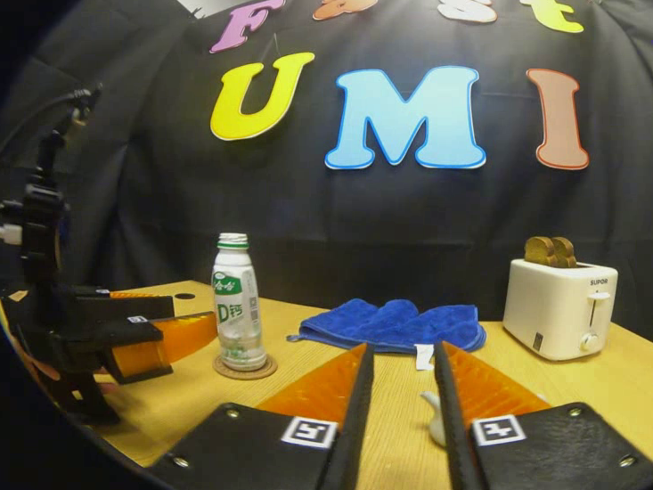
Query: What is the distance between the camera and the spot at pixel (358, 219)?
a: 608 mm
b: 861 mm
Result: a: 608 mm
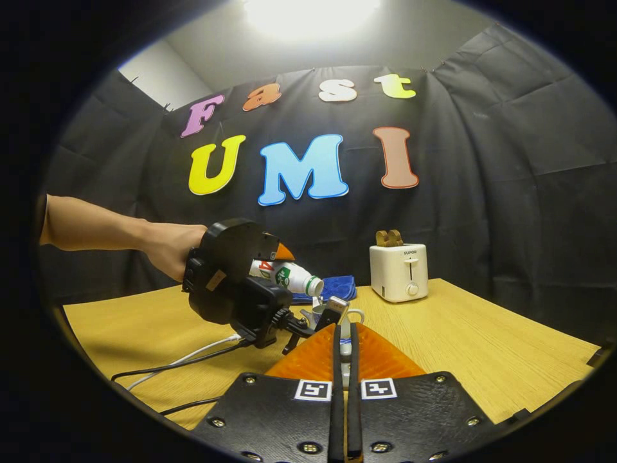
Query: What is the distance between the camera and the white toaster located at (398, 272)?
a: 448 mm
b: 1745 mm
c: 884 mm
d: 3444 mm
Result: a: 448 mm
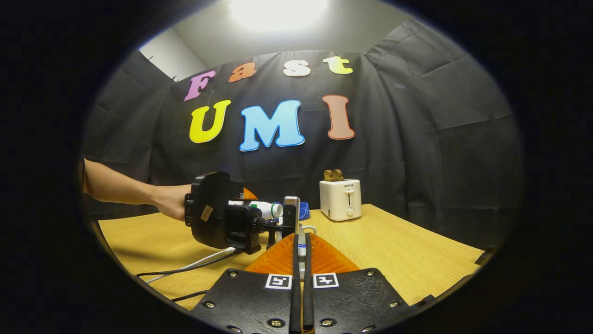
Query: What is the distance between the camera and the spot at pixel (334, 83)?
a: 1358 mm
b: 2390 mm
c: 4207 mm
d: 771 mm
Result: d: 771 mm
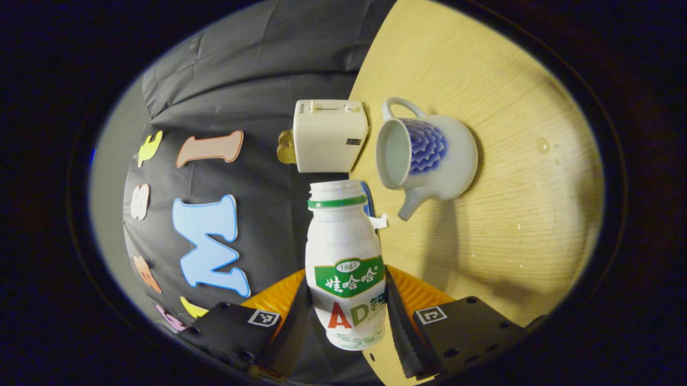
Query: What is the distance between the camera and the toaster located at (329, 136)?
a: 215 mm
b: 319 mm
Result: b: 319 mm
